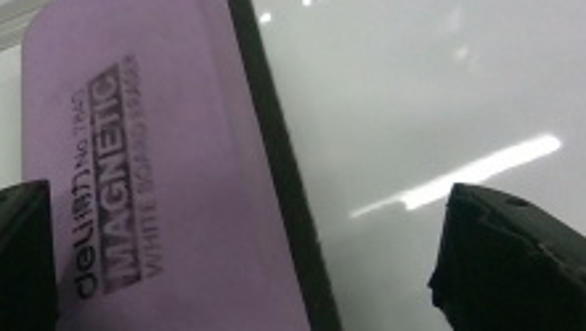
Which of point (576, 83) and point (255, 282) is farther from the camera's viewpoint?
point (576, 83)

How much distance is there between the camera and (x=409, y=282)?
0.419 ft

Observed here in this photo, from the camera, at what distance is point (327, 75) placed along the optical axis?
155mm

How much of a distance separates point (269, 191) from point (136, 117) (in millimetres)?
29

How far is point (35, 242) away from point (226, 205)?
31 mm

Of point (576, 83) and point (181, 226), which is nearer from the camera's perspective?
point (181, 226)

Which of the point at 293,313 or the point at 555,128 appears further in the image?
the point at 555,128

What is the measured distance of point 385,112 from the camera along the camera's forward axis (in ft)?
0.49

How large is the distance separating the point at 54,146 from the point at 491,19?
0.12 meters

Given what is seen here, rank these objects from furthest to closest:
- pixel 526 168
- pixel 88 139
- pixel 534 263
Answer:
1. pixel 526 168
2. pixel 88 139
3. pixel 534 263

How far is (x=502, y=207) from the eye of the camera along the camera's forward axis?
0.09 metres

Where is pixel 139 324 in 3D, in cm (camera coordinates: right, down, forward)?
(-2.4, 2.5, 8.7)

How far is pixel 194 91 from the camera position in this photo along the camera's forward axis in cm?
9.9

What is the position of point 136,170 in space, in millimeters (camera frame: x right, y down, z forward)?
(-27, 1, 96)

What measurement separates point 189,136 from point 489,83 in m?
0.09

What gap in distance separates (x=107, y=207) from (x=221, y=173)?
0.02 metres

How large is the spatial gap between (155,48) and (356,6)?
0.08m

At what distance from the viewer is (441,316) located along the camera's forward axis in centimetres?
12.4

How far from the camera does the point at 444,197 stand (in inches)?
5.45

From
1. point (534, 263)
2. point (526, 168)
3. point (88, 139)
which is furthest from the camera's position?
point (526, 168)

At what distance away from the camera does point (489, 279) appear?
0.09 m

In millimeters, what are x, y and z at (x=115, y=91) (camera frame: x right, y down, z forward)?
(-35, -15, 109)

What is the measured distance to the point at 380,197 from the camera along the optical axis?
0.14 m
